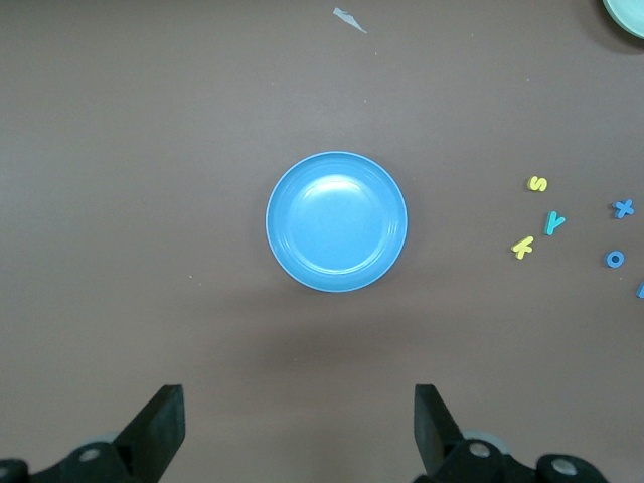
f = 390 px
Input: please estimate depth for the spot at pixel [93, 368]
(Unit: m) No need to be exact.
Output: 0.60 metres
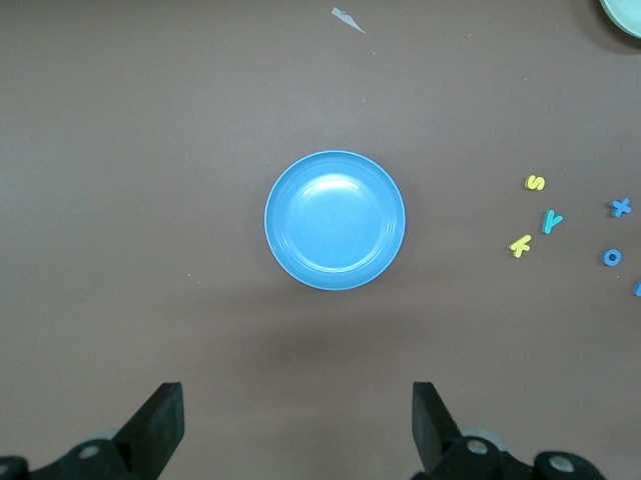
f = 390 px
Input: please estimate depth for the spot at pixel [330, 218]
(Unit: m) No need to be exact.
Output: 0.56 metres
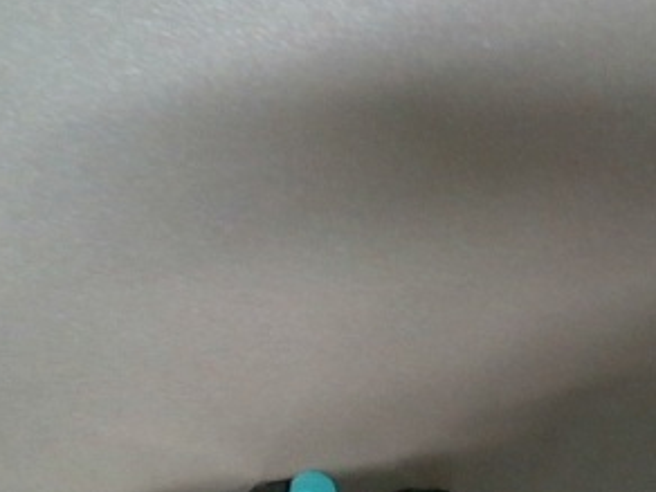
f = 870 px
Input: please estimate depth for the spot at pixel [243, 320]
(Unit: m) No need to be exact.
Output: 0.16 metres
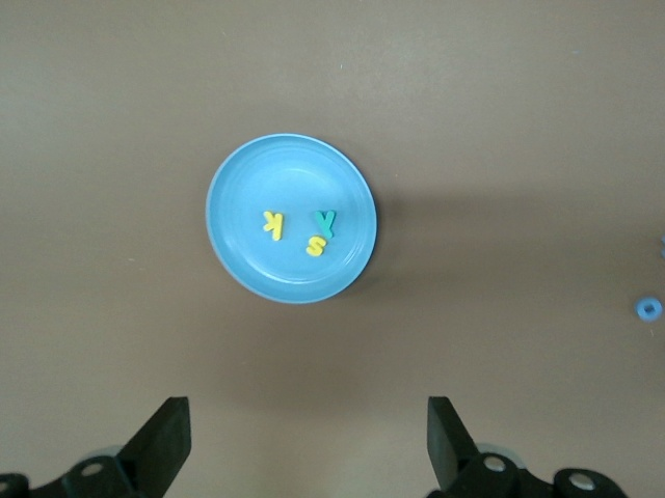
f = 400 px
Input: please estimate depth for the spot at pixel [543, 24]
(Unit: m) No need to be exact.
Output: 0.39 metres
